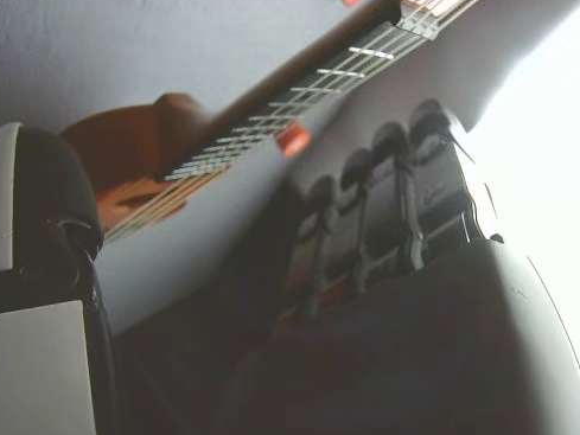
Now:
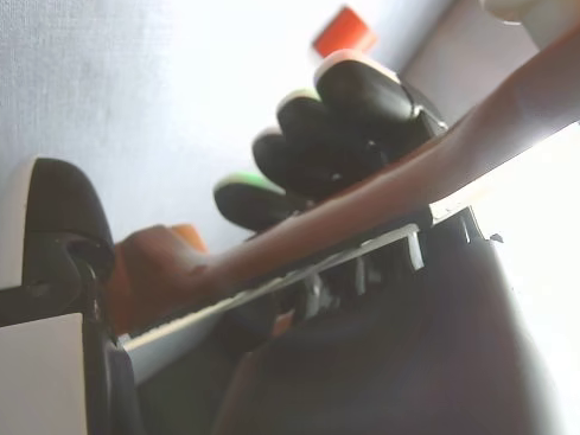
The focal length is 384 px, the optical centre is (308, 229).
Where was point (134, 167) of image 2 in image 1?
[159, 64]
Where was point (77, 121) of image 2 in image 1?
[118, 2]
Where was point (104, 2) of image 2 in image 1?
out of view
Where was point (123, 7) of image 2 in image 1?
out of view
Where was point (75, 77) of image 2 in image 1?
out of view
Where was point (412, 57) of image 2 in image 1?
hidden
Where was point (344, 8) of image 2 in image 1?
out of view
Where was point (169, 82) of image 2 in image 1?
out of view
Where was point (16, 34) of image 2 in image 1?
out of view
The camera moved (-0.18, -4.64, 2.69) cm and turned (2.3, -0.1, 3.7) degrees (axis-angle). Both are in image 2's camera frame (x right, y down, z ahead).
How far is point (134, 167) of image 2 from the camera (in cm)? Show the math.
Same point in image 1: (159, 64)
Lens distortion: small
With the camera's turn undone = (159, 64) rotated by (-2.3, 0.1, -3.7) degrees = (152, 92)
Shift in y = 92 - 167 = -75 px
Pixels from centre = 92 - 229 = -137 px
Depth = (focal length * move down - pixels from centre * move ahead) / shift = (384 * (-4.64) - (-137) * 2.69) / (-75) = (-1781.76 - (-368.53)) / (-75) = -1413.23 / (-75) = 18.8 cm
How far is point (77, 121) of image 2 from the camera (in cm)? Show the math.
Same point in image 1: (118, 2)
Lens distortion: small
With the camera's turn undone = (118, 2) rotated by (-2.3, 0.1, -3.7) degrees = (110, 35)
Shift in y = 35 - 121 = -86 px
Pixels from centre = 35 - 229 = -194 px
Depth = (focal length * move down - pixels from centre * move ahead) / shift = (384 * (-4.64) - (-194) * 2.69) / (-86) = (-1781.76 - (-521.86)) / (-86) = -1259.9 / (-86) = 14.7 cm
